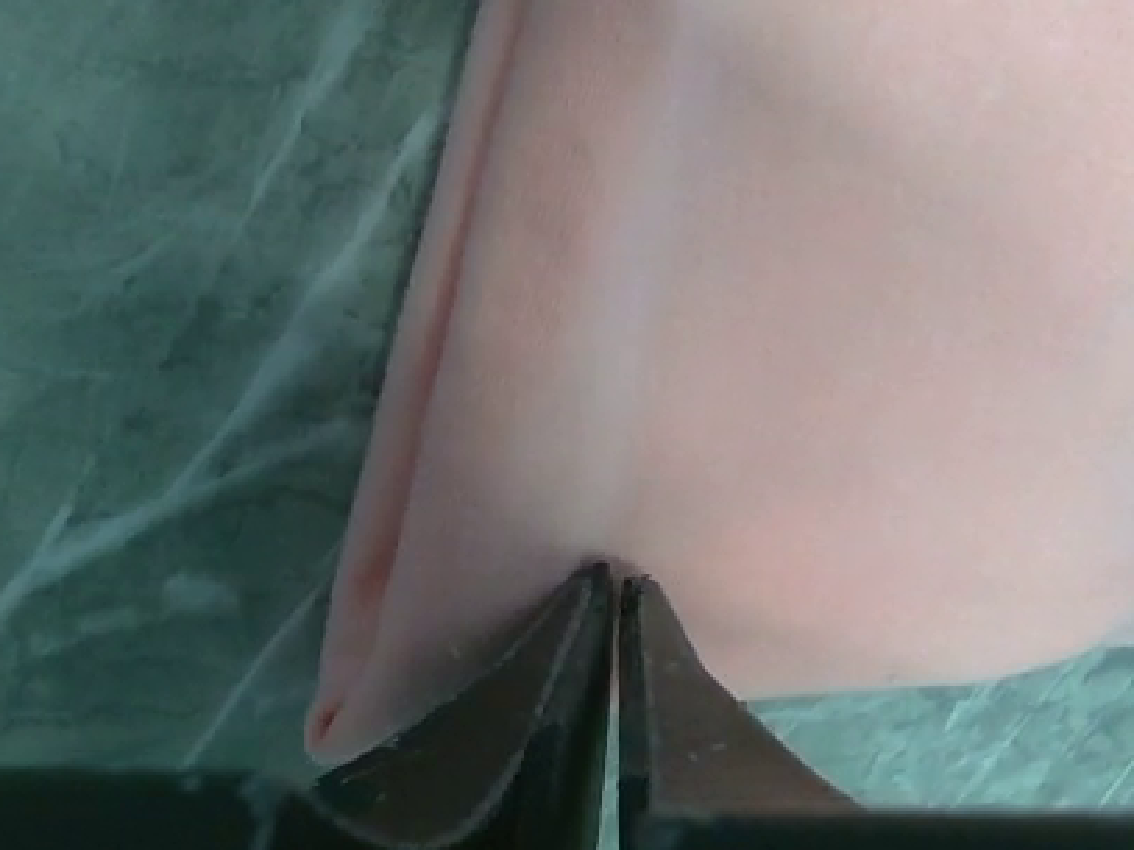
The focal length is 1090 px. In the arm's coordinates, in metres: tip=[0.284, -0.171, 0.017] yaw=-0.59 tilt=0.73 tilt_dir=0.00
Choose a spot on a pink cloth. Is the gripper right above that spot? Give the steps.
Pink cloth: at (954, 182)
Going straight down, the gripper lands at: (601, 589)
Offset right in the picture: about 0.055 m
Offset up in the picture: about 0.050 m
Picture right, in the arm's axes = (cos(yaw), sin(yaw)) = (cos(-0.59), sin(-0.59)) = (0.831, -0.556)
Picture up, in the arm's axes = (-sin(yaw), cos(yaw)) = (0.556, 0.831)
Move = offset right * picture right + offset up * picture up = 0.055 * (0.831, -0.556) + 0.050 * (0.556, 0.831) = (0.074, 0.011) m
New position = tip + move = (0.284, -0.171) + (0.074, 0.011) = (0.358, -0.160) m
Distance to move = sqrt(0.074^2 + 0.011^2) = 0.075 m
Lined up (within 0.02 m)? 0.075 >= 0.02, so no
